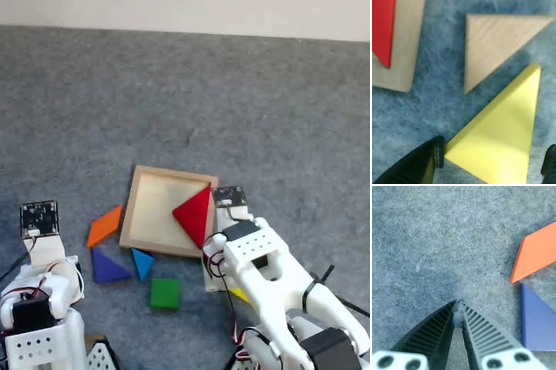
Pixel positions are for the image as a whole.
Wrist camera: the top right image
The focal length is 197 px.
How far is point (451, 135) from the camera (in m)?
0.114
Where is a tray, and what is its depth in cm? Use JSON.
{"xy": [405, 56], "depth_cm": 8.3}
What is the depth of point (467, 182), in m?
0.134
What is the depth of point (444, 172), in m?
0.129
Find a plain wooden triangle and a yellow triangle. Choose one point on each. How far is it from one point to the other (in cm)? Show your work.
Plain wooden triangle: at (494, 39), depth ~ 7.9 cm
Yellow triangle: at (503, 140), depth ~ 10.4 cm
Difference across the image ~ 4.6 cm
Depth difference = 10.4 - 7.9 = 2.5 cm
Distance = sqrt(difference across the image**2 + depth difference**2) = sqrt(4.6**2 + 2.5**2) = 5.2 cm
